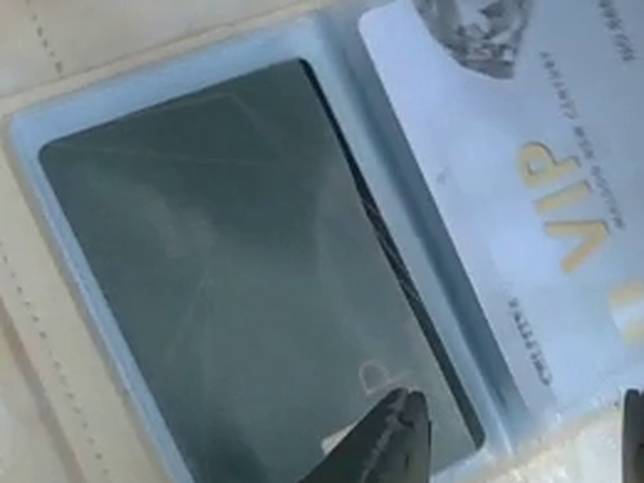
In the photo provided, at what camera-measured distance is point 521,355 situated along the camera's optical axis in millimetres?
205

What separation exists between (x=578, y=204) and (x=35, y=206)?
4.02 inches

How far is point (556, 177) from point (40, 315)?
100mm

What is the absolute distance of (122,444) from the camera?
20.5 cm

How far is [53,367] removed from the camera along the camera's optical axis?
206 mm

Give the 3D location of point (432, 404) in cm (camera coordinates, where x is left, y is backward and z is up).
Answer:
(-2.2, -20.7, -3.2)

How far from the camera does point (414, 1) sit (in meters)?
0.211

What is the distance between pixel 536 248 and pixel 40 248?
0.092m

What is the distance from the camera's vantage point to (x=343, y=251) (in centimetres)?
20.7

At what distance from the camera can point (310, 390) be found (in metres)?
0.203

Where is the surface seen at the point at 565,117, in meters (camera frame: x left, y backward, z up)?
(-0.049, -0.210, 0.025)

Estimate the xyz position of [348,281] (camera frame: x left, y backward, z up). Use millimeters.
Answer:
(-6, -207, -8)

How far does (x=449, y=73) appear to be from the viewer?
210 millimetres

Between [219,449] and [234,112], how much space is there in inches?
2.46

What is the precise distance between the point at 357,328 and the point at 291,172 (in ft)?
0.105

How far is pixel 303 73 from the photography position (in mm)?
211

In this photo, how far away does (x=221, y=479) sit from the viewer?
0.197 meters
